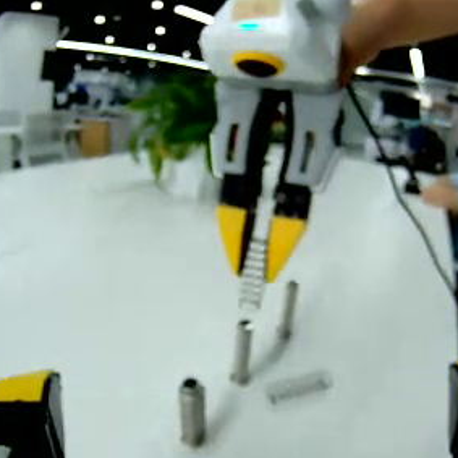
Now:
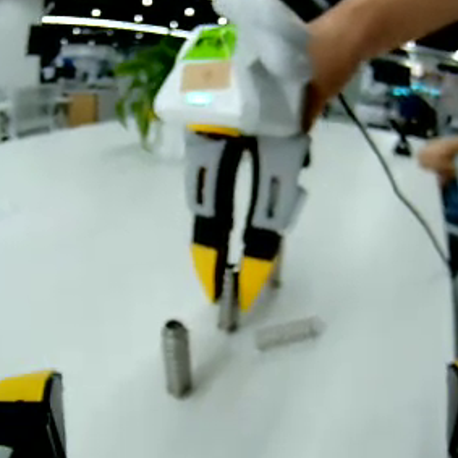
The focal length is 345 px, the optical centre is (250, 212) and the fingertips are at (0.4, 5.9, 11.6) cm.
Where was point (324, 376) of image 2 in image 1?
[333, 426]
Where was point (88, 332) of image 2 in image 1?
[102, 378]
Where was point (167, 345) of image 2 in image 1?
[183, 400]
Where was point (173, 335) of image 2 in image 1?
[190, 393]
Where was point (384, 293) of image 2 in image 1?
[392, 339]
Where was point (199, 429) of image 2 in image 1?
out of view
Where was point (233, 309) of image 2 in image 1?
[246, 360]
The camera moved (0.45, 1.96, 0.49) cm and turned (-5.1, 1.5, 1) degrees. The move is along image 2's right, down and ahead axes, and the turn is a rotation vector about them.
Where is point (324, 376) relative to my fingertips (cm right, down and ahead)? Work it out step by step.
Same point in image 1: (333, 426)
Lens distortion: too large to triangulate
Estimated depth ≈ 22.1 cm
Right of the camera ≈ 5.3 cm
Down from the camera ≈ 11.6 cm
From the fingertips = (right, down, depth) - fingertips = (5.3, 11.6, 22.1) - (0.4, 5.9, 11.6) = (4.9, 5.7, 10.5) cm
Would the fingertips close on that exact spot? no
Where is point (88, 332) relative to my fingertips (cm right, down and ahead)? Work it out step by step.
Same point in image 1: (102, 378)
Lens distortion: too large to triangulate
Estimated depth ≈ 23.7 cm
Right of the camera ≈ -12.7 cm
Down from the camera ≈ 9.4 cm
From the fingertips = (right, down, depth) - fingertips = (-12.7, 9.4, 23.7) - (0.4, 5.9, 11.6) = (-13.1, 3.5, 12.1) cm
Would the fingertips close on that exact spot? no
